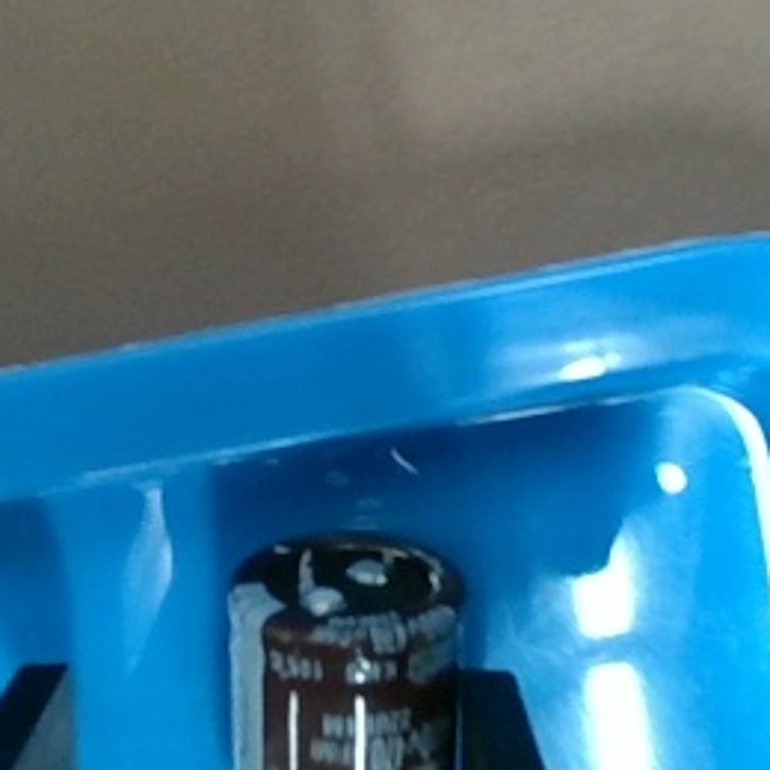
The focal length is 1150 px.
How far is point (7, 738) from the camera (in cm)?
13.7
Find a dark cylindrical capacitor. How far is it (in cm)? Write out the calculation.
Pixel: (342, 623)
Edge pixels: (235, 747), (451, 747)
Size in the image = 451 - 235 = 216 px
Actual size ≈ 2.7 cm
Depth = focal length * actual size / size in the image = 1150 * 2.7 / 216 = 14.4 cm
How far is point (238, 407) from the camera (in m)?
0.12
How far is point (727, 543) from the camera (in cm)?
15.7
